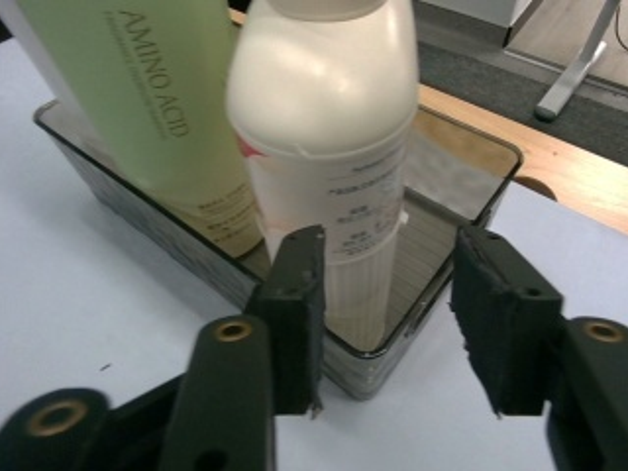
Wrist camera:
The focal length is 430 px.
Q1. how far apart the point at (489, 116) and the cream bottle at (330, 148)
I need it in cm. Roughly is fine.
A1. ~34 cm

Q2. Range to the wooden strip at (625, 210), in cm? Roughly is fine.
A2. ~32 cm

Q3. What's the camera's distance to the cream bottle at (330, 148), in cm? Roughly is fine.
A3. ~11 cm

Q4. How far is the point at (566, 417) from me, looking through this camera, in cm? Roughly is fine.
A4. ~6 cm

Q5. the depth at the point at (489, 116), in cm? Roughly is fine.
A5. ~39 cm

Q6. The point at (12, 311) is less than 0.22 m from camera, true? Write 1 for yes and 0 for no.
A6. 0

